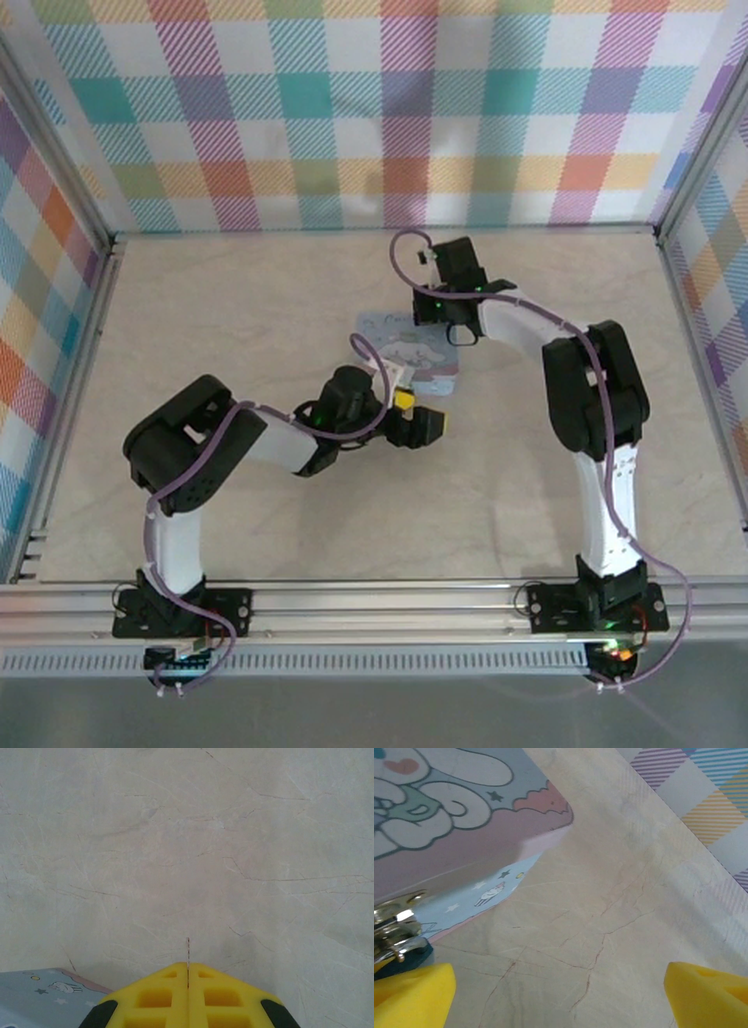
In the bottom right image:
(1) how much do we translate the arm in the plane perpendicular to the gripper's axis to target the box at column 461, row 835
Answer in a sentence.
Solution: To aim the arm at the box at column 461, row 835, jog it 2.9 cm left and 5.7 cm up.
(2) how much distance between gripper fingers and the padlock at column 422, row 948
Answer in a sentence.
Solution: The gap between the jaw tips and the padlock at column 422, row 948 is about 5.2 cm.
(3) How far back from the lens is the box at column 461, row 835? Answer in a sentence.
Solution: The image puts the box at column 461, row 835 at a depth of 6.8 cm.
